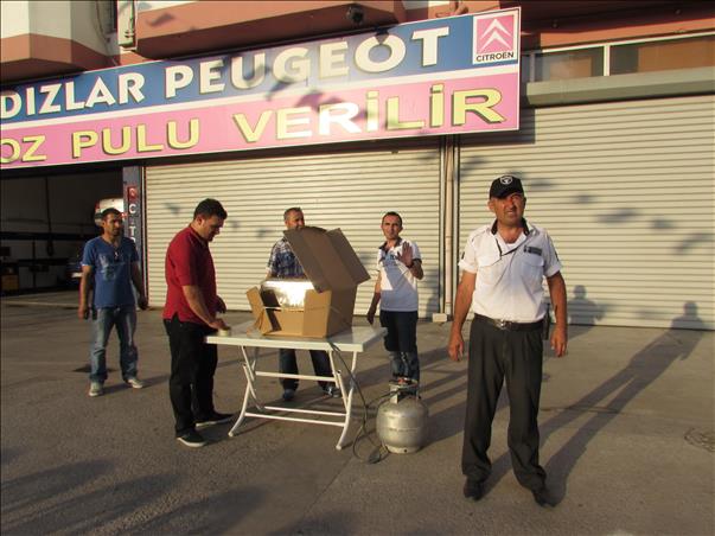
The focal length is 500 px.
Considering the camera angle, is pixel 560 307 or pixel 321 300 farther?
pixel 321 300

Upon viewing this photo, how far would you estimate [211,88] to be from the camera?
9672mm

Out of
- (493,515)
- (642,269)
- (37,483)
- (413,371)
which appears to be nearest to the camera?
(493,515)

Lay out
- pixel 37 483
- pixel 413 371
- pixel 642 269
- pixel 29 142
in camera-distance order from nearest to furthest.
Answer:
pixel 37 483 → pixel 413 371 → pixel 642 269 → pixel 29 142

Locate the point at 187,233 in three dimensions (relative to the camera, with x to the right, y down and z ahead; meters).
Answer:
(-1.29, -0.27, 3.79)

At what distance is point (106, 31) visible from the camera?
1109cm

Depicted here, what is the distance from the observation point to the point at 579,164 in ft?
27.4

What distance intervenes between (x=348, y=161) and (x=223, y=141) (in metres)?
2.46

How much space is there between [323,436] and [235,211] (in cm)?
729

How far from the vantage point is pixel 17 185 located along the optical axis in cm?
1560

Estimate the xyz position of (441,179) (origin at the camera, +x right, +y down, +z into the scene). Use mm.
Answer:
(1521, -1596, 9000)

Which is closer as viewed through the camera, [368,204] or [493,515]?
[493,515]

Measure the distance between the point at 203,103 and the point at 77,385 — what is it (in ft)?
20.3

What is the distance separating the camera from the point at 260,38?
9.20 metres

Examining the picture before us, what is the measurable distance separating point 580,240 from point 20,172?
13.9 m

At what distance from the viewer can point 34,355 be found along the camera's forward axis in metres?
7.00

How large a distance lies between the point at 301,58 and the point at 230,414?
6921 mm

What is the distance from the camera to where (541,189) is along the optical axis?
8.55m

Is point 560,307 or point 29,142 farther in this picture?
point 29,142

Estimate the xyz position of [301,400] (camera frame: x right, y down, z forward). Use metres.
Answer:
(-0.54, 1.28, 4.83)

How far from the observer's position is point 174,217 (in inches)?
430

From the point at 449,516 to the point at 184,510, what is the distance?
155cm

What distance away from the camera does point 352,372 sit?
152 inches
